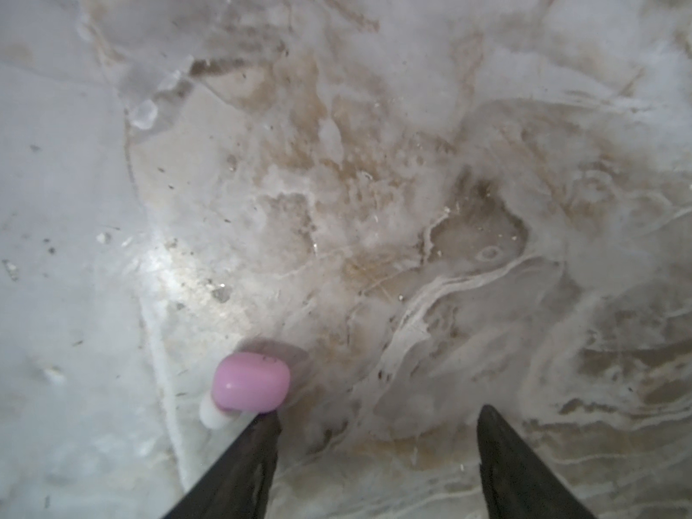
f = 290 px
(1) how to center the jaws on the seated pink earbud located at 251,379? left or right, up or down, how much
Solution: left by 3.7 centimetres / up by 1.9 centimetres
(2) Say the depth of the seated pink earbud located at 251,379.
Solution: 8.5 centimetres
